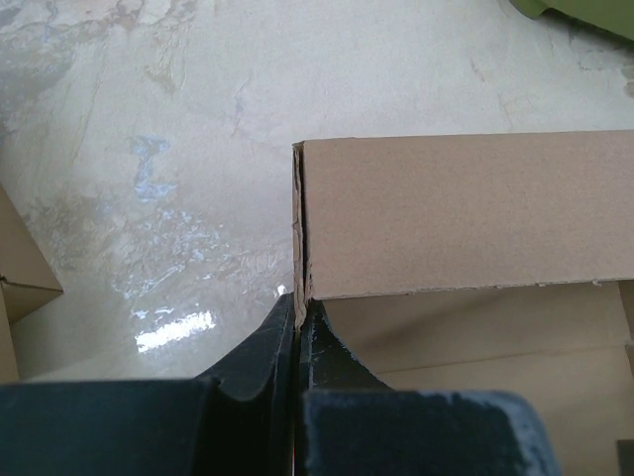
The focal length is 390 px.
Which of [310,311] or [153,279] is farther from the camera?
[153,279]

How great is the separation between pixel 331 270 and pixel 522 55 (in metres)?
0.371

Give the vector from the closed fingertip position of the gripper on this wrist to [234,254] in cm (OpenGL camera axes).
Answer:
(-6.0, 1.4, -14.9)

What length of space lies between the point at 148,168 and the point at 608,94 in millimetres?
426

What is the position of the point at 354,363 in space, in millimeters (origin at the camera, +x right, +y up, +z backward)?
(7, -27, -85)

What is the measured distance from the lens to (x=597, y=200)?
0.116 metres

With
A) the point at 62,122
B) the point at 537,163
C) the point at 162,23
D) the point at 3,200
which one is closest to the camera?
the point at 537,163

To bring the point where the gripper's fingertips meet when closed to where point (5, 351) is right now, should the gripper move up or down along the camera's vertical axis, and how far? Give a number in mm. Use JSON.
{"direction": "down", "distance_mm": 34}

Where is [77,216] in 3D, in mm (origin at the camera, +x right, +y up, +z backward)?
(-187, 19, -291)

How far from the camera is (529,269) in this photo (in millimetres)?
105

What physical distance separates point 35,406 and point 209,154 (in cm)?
30.1

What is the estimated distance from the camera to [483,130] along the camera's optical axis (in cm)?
34.4

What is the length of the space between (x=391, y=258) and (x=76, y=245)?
271 mm

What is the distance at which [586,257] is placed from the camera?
0.352 ft

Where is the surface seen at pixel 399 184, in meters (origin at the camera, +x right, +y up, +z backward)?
(0.024, 0.017, -0.120)

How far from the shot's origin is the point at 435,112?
1.126ft

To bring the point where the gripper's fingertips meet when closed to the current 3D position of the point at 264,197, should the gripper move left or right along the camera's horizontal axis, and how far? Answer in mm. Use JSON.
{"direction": "left", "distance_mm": 39}

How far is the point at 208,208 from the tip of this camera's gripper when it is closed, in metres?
0.182

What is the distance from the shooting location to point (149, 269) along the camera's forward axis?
0.288 m

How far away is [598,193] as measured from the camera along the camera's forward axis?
0.386ft

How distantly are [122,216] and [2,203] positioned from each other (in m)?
0.078

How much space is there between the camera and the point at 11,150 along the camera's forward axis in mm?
297

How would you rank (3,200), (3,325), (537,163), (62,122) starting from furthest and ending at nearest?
(62,122), (3,200), (3,325), (537,163)

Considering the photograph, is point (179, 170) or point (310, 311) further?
point (179, 170)

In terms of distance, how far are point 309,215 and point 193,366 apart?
20.8 centimetres

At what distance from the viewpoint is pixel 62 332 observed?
10.74 inches

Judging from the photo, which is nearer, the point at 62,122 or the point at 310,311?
the point at 310,311
